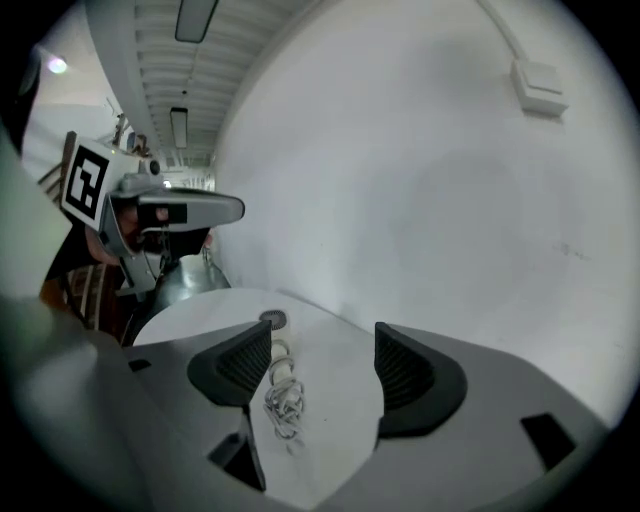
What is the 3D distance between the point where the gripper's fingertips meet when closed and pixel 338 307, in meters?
0.373

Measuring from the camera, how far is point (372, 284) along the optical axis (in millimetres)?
356

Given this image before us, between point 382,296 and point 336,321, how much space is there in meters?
0.170

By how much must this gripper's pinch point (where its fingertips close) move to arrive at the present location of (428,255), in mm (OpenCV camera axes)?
(209, -48, 146)

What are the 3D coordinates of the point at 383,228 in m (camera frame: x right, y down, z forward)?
(0.134, -0.053, 0.313)

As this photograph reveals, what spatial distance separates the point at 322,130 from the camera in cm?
38.1

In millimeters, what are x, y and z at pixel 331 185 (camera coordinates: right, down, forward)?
(27, -187, 401)

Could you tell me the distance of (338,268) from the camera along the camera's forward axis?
0.432 metres

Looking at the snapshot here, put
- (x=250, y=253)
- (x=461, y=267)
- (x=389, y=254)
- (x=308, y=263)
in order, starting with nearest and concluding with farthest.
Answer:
(x=461, y=267)
(x=389, y=254)
(x=308, y=263)
(x=250, y=253)

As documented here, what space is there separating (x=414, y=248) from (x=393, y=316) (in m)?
0.166

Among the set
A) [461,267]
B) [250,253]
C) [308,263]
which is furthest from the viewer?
[250,253]

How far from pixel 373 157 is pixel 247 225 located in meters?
0.924

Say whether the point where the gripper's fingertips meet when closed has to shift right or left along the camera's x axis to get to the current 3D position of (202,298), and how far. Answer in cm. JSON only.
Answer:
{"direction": "left", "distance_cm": 45.5}

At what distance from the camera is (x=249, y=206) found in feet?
2.955

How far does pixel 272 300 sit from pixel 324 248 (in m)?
0.266

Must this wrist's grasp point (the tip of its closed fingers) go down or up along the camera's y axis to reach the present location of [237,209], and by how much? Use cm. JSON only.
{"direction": "up", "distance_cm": 9.9}

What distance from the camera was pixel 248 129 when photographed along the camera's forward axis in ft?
2.696

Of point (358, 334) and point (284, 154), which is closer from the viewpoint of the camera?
point (358, 334)

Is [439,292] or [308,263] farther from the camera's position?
[308,263]

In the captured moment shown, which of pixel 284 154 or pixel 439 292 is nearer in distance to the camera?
pixel 439 292

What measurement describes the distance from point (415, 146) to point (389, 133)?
67 millimetres

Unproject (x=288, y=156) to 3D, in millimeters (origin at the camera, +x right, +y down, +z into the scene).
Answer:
(-129, -373, 523)

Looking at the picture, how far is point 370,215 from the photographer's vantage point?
33.1cm

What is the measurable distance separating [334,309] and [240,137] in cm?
139.8

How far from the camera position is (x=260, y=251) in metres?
0.857

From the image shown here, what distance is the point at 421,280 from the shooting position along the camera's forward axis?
0.267 m

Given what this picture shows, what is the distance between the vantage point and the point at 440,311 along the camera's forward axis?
24.3cm
